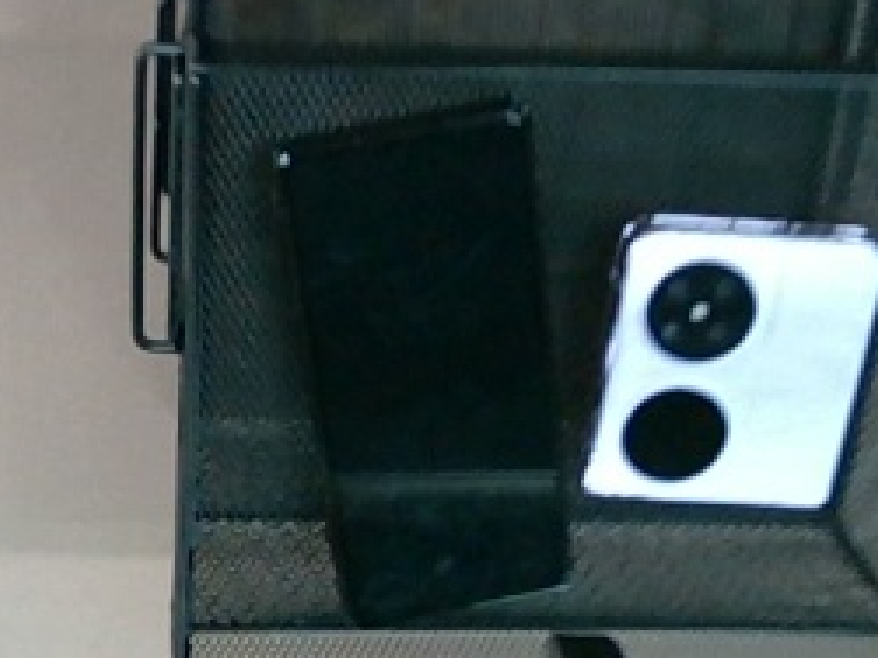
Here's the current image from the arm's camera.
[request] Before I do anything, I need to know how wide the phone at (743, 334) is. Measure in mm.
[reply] 75 mm
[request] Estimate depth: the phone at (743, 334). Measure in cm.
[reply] 38.3 cm
